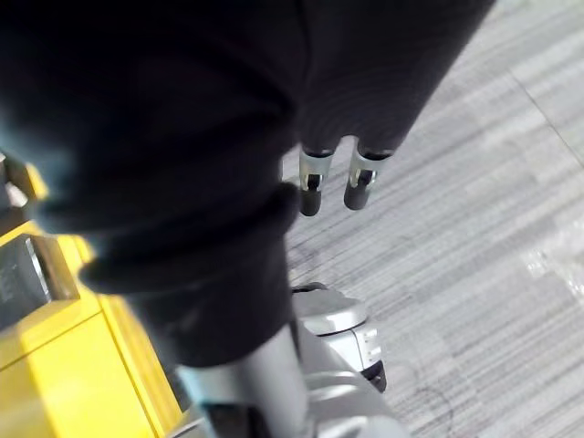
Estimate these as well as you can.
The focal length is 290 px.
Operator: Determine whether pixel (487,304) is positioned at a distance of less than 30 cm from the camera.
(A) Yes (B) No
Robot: (B)
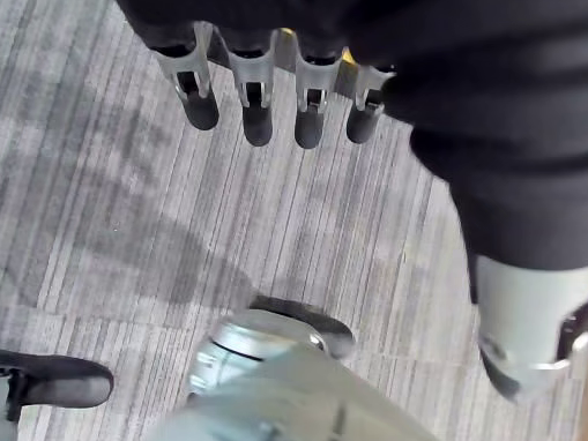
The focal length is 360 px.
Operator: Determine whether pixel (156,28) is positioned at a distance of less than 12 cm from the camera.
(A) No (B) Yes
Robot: (B)
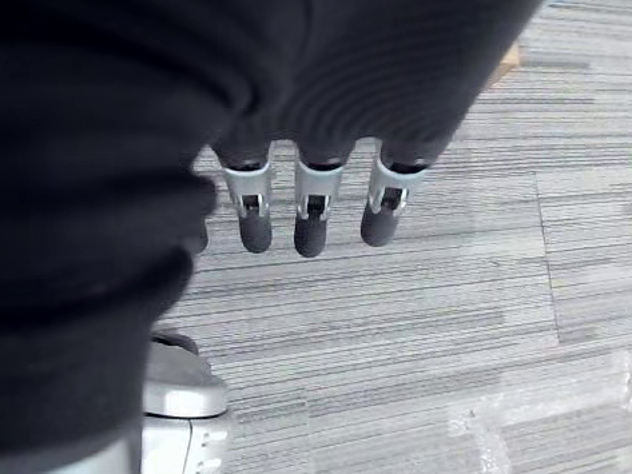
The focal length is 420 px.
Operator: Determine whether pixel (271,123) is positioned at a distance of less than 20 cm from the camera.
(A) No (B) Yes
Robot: (B)
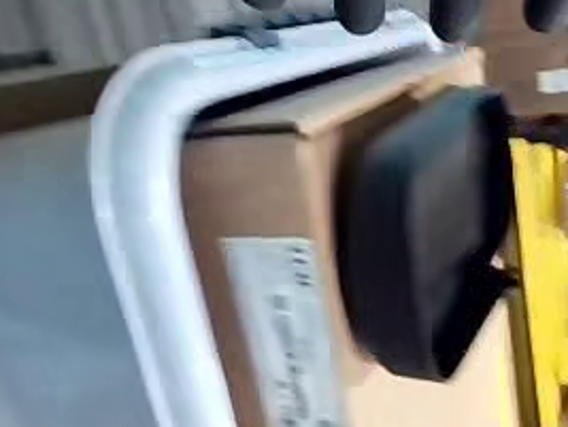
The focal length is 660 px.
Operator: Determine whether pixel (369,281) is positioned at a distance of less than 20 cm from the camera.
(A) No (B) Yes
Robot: (A)
